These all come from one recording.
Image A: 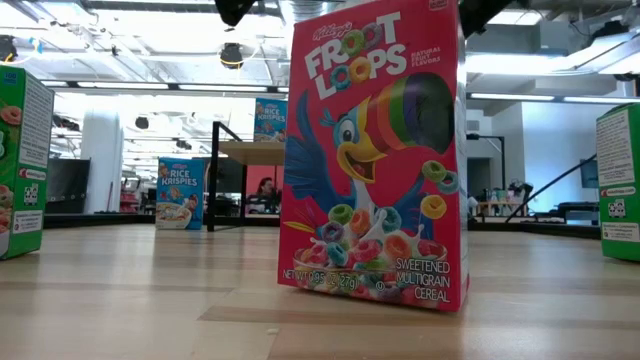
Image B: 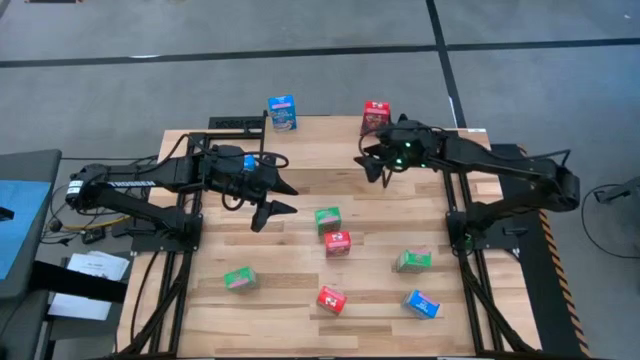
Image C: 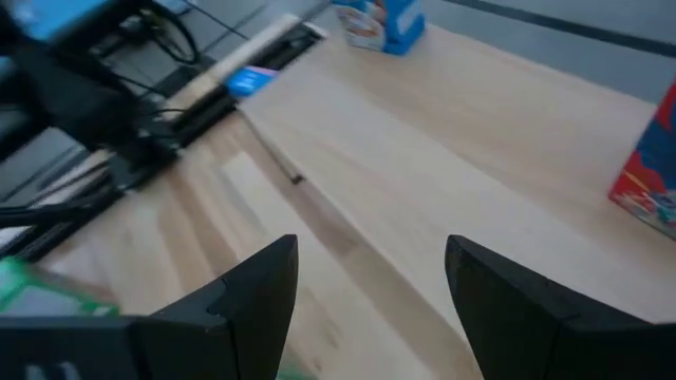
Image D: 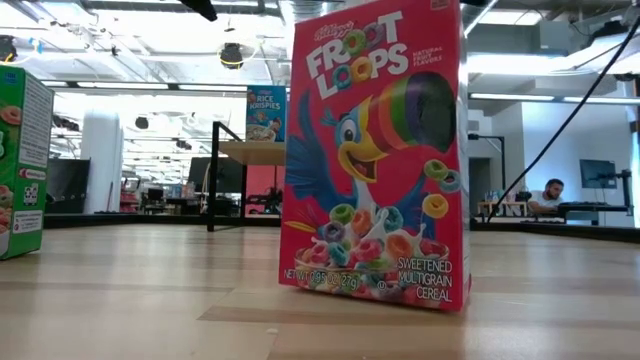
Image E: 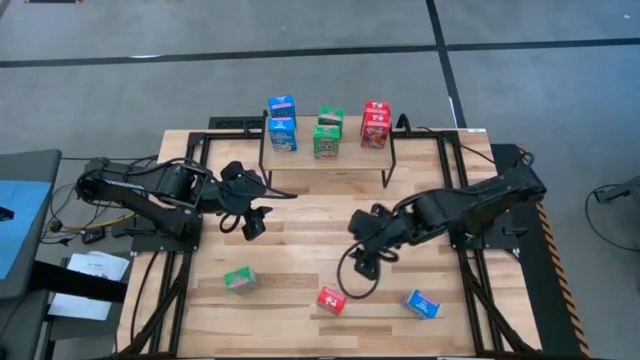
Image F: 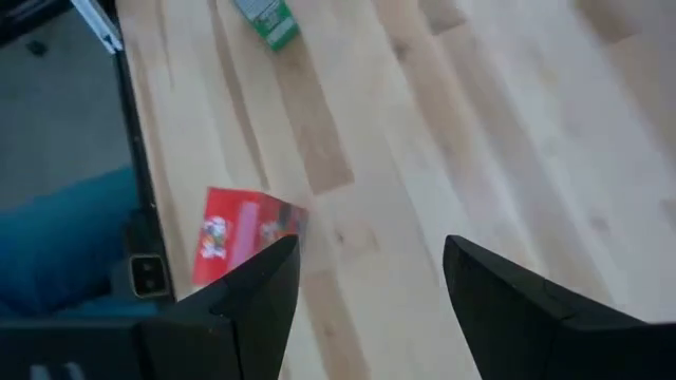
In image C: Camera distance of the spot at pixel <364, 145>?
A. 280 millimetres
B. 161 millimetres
A
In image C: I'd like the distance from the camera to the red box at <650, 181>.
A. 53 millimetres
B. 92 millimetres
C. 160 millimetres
C
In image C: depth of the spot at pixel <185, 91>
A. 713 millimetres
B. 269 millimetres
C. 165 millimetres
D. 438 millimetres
A
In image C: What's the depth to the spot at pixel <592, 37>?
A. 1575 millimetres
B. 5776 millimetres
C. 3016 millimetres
A
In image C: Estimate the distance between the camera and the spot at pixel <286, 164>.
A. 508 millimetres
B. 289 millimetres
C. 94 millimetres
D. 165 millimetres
A
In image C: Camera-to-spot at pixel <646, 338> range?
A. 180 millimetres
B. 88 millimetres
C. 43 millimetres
C
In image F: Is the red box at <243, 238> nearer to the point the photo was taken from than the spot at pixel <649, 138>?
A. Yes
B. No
A
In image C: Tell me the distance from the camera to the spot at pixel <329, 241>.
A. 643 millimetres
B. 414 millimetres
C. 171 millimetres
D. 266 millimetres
B
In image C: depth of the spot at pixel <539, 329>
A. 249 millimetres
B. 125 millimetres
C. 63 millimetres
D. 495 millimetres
C
